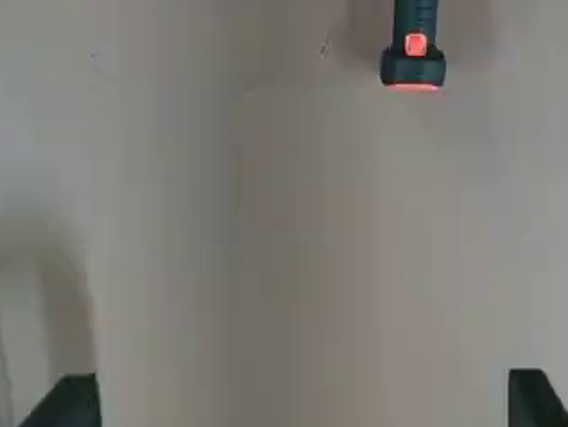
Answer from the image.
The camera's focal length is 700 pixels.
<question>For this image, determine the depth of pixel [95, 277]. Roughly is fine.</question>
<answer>25 inches.</answer>
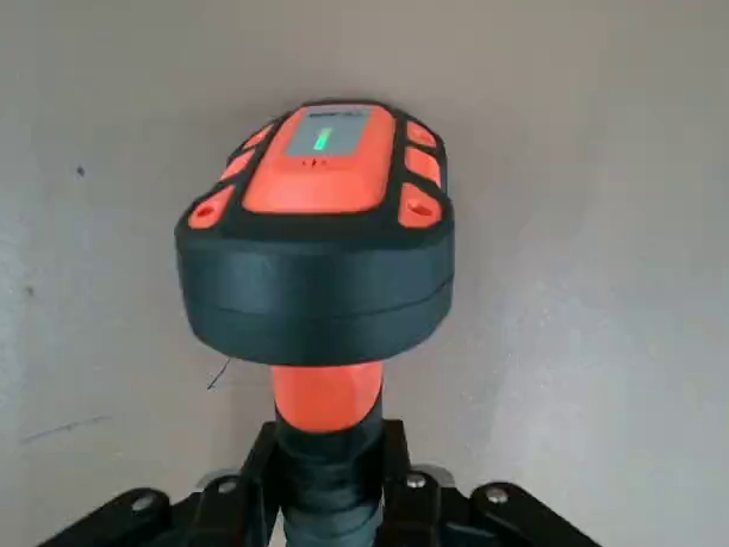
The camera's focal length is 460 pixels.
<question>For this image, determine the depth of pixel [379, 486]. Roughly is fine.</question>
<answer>5 inches.</answer>
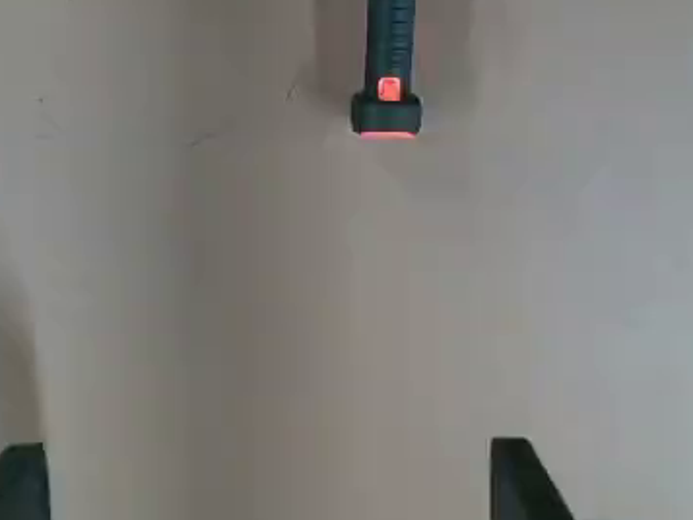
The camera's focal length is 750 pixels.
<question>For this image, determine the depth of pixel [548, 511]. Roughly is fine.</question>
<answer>5 inches.</answer>
